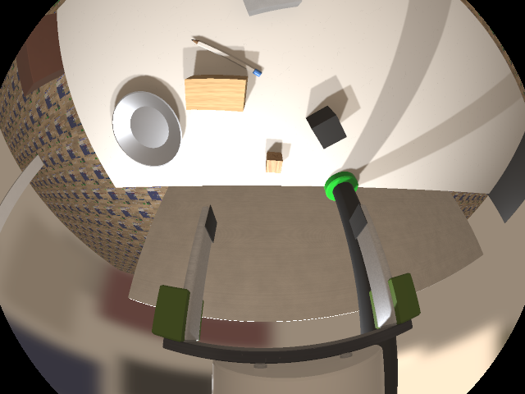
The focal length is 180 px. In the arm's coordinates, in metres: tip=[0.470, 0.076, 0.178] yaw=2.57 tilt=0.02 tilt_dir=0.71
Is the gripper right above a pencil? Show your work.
Pencil: pixel (228, 57)
Where the gripper would land: (272, 102)
Error right in the image ≈ -0.071 m
Error up in the image ≈ 0.088 m
Image right, in the arm's axes = (cos(yaw), sin(yaw)) = (cos(2.57), sin(2.57)) = (-0.841, 0.541)
Image up, in the arm's axes = (-sin(yaw), cos(yaw)) = (-0.541, -0.841)
Move = error right × image right + error up × image up = -0.071 × (-0.841, 0.541) + 0.088 × (-0.541, -0.841) = (0.012, -0.112) m
Target = tip + move = (0.470, 0.076) + (0.012, -0.112) = (0.482, -0.036) m
Distance to move = √(0.012² + (-0.112)²) = 0.113 m
Lined up (within 0.02 m)? 0.113 ≥ 0.02, so no
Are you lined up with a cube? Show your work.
Cube: pixel (326, 126)
Where the gripper would land: (272, 102)
Error right in the image ≈ 0.089 m
Error up in the image ≈ -0.024 m
Image right, in the arm's axes = (cos(yaw), sin(yaw)) = (cos(2.57), sin(2.57)) = (-0.841, 0.541)
Image up, in the arm's axes = (-sin(yaw), cos(yaw)) = (-0.541, -0.841)
Move = error right × image right + error up × image up = 0.089 × (-0.841, 0.541) + (-0.024) × (-0.541, -0.841) = (-0.062, 0.068) m
Target = tip + move = (0.470, 0.076) + (-0.062, 0.068) = (0.408, 0.144) m
Distance to move = √((-0.062)² + 0.068²) = 0.092 m
Lined up (within 0.02 m)? 0.092 ≥ 0.02, so no
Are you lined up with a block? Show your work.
Block: pixel (216, 92)
Where the gripper would land: (272, 102)
Error right in the image ≈ -0.090 m
Error up in the image ≈ 0.034 m
Image right, in the arm's axes = (cos(yaw), sin(yaw)) = (cos(2.57), sin(2.57)) = (-0.841, 0.541)
Image up, in the arm's axes = (-sin(yaw), cos(yaw)) = (-0.541, -0.841)
Move = error right × image right + error up × image up = -0.090 × (-0.841, 0.541) + 0.034 × (-0.541, -0.841) = (0.057, -0.077) m
Target = tip + move = (0.470, 0.076) + (0.057, -0.077) = (0.527, -0.001) m
Distance to move = √(0.057² + (-0.077)²) = 0.096 m
Lined up (within 0.02 m)? 0.096 ≥ 0.02, so no
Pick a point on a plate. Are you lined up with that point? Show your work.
Plate: pixel (147, 129)
Where the gripper would land: (272, 102)
Error right in the image ≈ -0.268 m
Error up in the image ≈ -0.026 m
Image right, in the arm's axes = (cos(yaw), sin(yaw)) = (cos(2.57), sin(2.57)) = (-0.841, 0.541)
Image up, in the arm's axes = (-sin(yaw), cos(yaw)) = (-0.541, -0.841)
Move = error right × image right + error up × image up = -0.268 × (-0.841, 0.541) + (-0.026) × (-0.541, -0.841) = (0.239, -0.123) m
Target = tip + move = (0.470, 0.076) + (0.239, -0.123) = (0.709, -0.047) m
Distance to move = √(0.239² + (-0.123)²) = 0.269 m
Lined up (within 0.02 m)? 0.269 ≥ 0.02, so no
